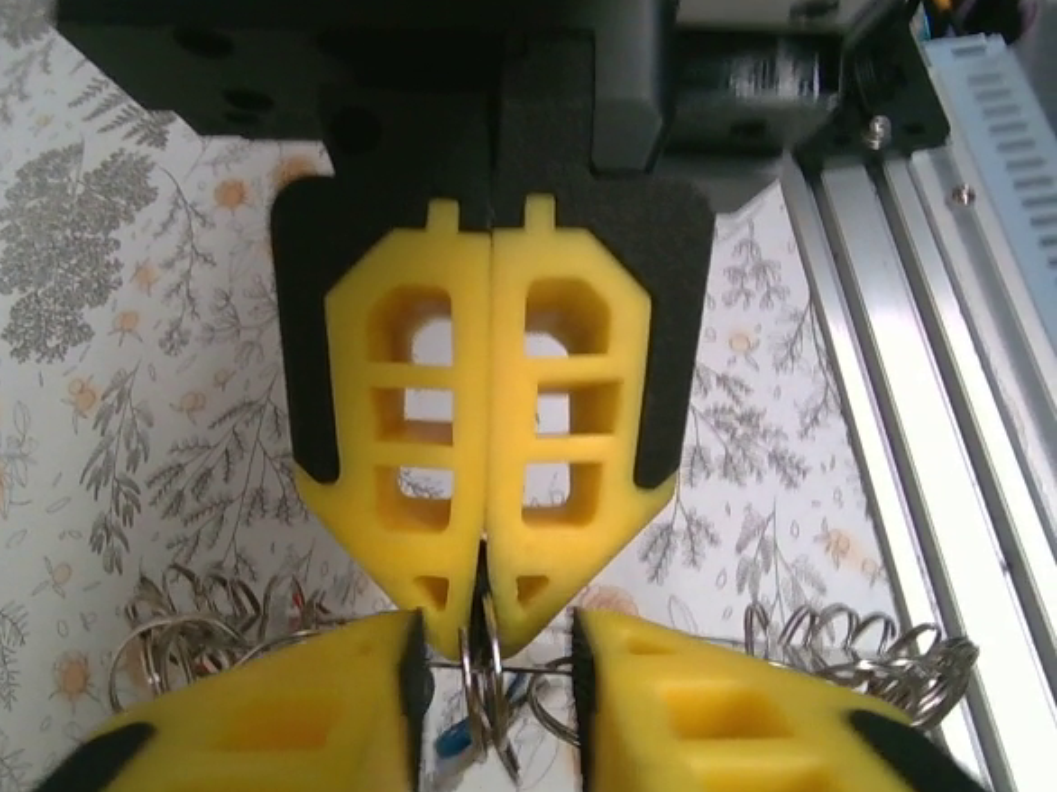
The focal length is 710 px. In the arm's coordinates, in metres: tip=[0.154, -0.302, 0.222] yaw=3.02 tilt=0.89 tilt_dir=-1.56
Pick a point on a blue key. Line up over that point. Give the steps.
Blue key: at (446, 740)
Where the gripper would land: (504, 645)
Error right in the image ≈ -0.057 m
Error up in the image ≈ -0.020 m
Image right, in the arm's axes = (cos(yaw), sin(yaw)) = (cos(3.02), sin(3.02)) = (-0.993, 0.121)
Image up, in the arm's axes = (-sin(yaw), cos(yaw)) = (-0.121, -0.993)
Move = error right × image right + error up × image up = -0.057 × (-0.993, 0.121) + (-0.020) × (-0.121, -0.993) = (0.059, 0.013) m
New position = tip + move = (0.154, -0.302) + (0.059, 0.013) = (0.213, -0.289) m
Length of the move = √(0.059² + 0.013²) = 0.060 m
Lined up already (within 0.02 m)? 0.060 ≥ 0.02, so no
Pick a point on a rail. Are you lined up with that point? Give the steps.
Rail: at (967, 313)
Where the gripper would land: (504, 645)
Error right in the image ≈ 0.180 m
Error up in the image ≈ 0.149 m
Image right, in the arm's axes = (cos(yaw), sin(yaw)) = (cos(3.02), sin(3.02)) = (-0.993, 0.121)
Image up, in the arm's axes = (-sin(yaw), cos(yaw)) = (-0.121, -0.993)
Move = error right × image right + error up × image up = 0.180 × (-0.993, 0.121) + 0.149 × (-0.121, -0.993) = (-0.197, -0.126) m
New position = tip + move = (0.154, -0.302) + (-0.197, -0.126) = (-0.043, -0.428) m
Length of the move = √((-0.197)² + (-0.126)²) = 0.234 m
Lined up (within 0.02 m)? 0.234 ≥ 0.02, so no
